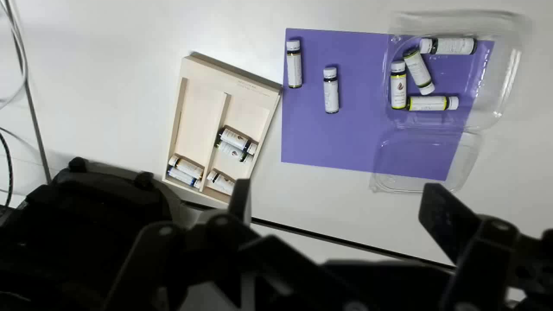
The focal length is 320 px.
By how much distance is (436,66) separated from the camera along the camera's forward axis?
518 mm

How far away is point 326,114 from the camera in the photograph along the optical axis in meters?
0.589

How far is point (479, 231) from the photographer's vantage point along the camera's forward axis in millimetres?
114

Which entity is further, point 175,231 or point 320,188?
point 320,188

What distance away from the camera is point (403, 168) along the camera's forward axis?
0.621 m

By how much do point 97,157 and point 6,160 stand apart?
0.249 meters

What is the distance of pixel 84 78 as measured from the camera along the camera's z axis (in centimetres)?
63.3

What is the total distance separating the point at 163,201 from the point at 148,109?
0.220m

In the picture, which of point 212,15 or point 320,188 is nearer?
point 212,15

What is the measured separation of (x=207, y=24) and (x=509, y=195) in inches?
25.63

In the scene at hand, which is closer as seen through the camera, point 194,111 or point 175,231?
point 175,231

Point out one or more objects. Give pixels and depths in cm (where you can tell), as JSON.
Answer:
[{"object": "purple sheet", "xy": [311, 138], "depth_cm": 61.9}, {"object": "clear container", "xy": [505, 82]}, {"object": "tan wooden tray", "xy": [203, 69], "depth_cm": 56.7}]

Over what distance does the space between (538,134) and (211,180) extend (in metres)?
0.616

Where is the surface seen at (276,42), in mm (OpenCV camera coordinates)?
(-3, -196, 542)

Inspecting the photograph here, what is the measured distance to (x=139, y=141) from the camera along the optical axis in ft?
2.254

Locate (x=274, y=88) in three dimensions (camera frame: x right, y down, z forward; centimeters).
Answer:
(-0.7, -12.4, 57.4)

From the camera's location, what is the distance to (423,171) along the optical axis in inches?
24.30

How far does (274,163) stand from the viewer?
66.2 cm
